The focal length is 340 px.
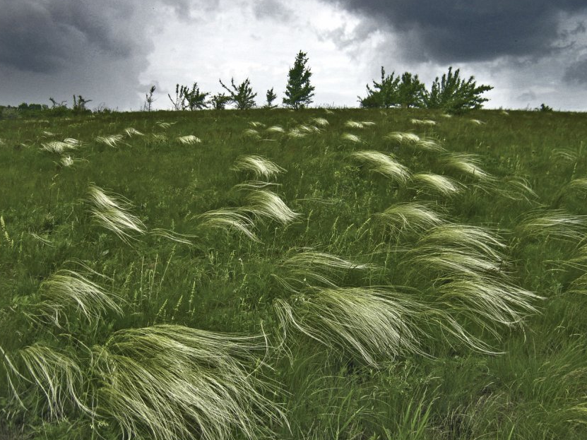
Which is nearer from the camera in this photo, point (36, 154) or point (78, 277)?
point (78, 277)

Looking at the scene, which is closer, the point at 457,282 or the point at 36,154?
the point at 457,282

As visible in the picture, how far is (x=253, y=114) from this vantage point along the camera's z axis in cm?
1452

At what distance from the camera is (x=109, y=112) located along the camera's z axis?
17.7 meters

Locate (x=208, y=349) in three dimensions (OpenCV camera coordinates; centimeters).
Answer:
(-47, 72, 186)

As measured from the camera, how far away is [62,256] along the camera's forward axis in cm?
290

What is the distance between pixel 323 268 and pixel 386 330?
77 cm

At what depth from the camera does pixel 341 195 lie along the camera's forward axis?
440 cm

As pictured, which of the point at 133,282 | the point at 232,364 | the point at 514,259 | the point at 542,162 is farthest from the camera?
the point at 542,162

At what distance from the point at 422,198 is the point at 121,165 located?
15.7 ft

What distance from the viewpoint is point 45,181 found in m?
4.89

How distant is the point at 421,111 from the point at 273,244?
1503 centimetres

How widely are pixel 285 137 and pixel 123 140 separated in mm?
3894

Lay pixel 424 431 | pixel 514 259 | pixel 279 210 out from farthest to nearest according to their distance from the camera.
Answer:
pixel 279 210 > pixel 514 259 > pixel 424 431

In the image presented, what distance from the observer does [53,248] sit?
9.72 feet

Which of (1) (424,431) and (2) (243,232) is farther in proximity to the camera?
(2) (243,232)

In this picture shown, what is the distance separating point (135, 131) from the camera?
9.69m

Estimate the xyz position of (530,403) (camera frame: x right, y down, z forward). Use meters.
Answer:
(1.08, 0.84, 1.56)

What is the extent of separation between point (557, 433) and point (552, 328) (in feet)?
2.78

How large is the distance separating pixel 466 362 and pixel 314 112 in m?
14.4

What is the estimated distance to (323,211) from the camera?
3.95 metres

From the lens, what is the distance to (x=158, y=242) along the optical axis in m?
3.22

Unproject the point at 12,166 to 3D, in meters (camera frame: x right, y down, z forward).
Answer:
(-4.91, -0.93, 5.93)
